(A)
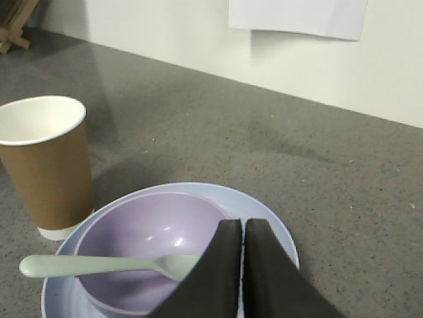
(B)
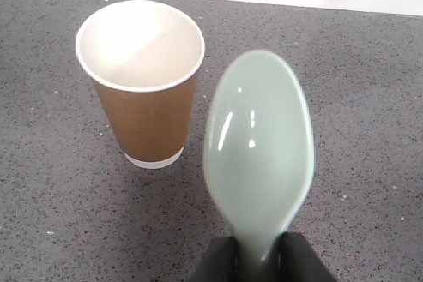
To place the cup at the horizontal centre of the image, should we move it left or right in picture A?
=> right
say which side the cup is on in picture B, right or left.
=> left
